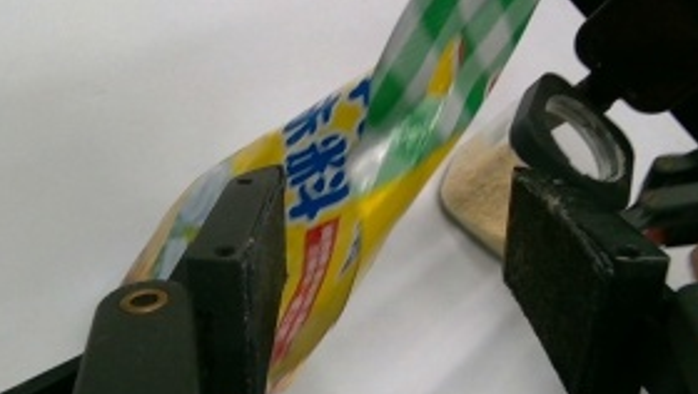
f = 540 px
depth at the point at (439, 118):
14 centimeters
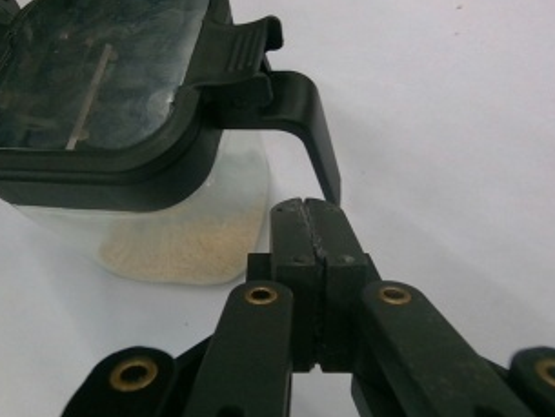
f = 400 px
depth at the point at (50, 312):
17 centimeters
